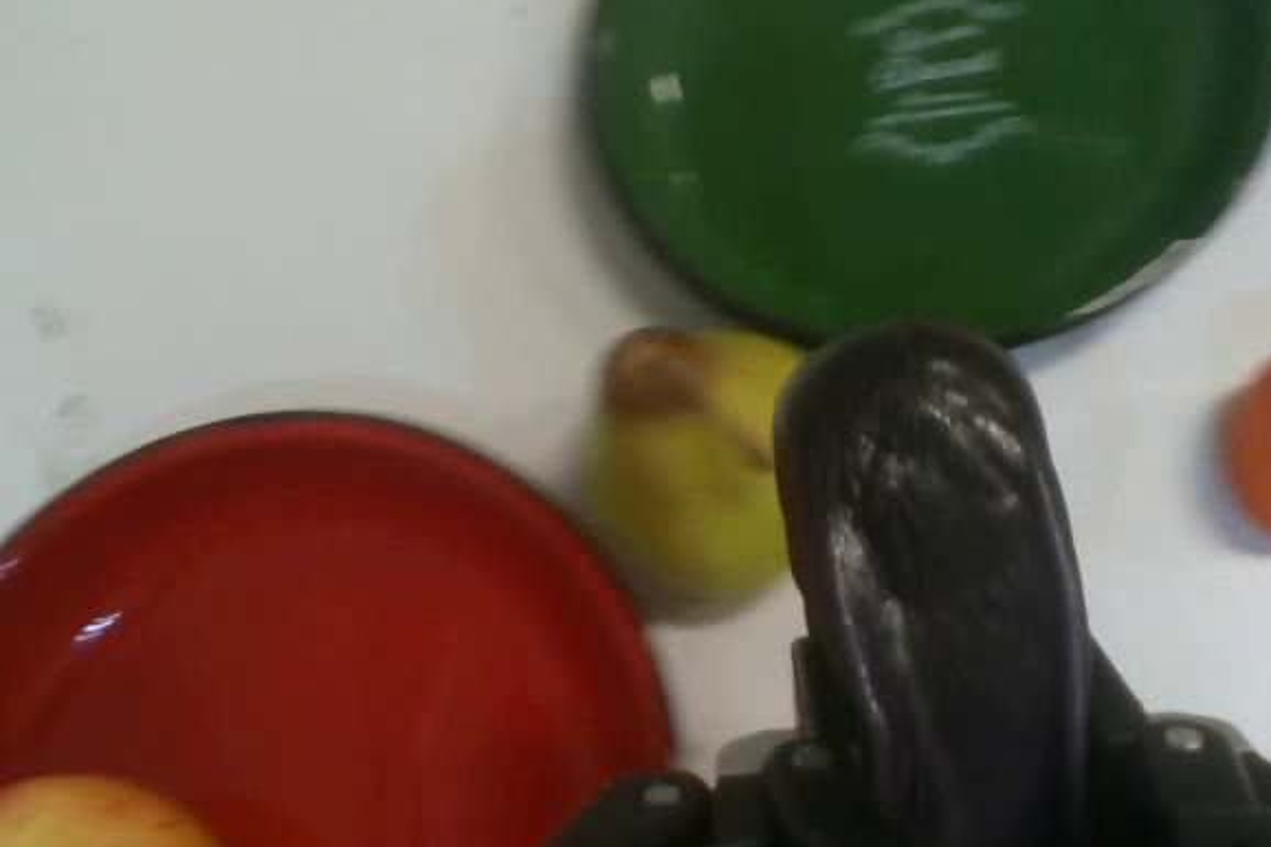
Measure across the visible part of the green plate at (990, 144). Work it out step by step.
Actual span ~ 20.0 cm
Edge pixels: (603, 148), (1258, 148)
Apparent span = 1258 - 603 = 655 px
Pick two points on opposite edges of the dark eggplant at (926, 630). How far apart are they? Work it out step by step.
Actual span ~ 3.3 cm
Edge pixels: (814, 653), (1081, 599)
Apparent span = sqrt((1081 - 814)**2 + (653 - 599)**2) = 272 px
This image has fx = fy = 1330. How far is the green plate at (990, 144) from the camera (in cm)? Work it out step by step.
Depth = focal length * actual span / apparent span = 1330 * 20.0 / 655 = 40.6 cm
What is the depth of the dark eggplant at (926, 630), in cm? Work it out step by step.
Depth = focal length * actual span / apparent span = 1330 * 3.3 / 272 = 16.1 cm
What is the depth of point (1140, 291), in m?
0.393
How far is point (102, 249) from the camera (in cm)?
46.3
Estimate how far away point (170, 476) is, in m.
0.406
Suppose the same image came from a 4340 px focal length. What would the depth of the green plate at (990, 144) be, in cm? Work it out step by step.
Depth = focal length * actual span / apparent span = 4340 * 20.0 / 655 = 132.5 cm
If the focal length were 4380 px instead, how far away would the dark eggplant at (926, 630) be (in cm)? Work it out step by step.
Depth = focal length * actual span / apparent span = 4380 * 3.3 / 272 = 53.1 cm
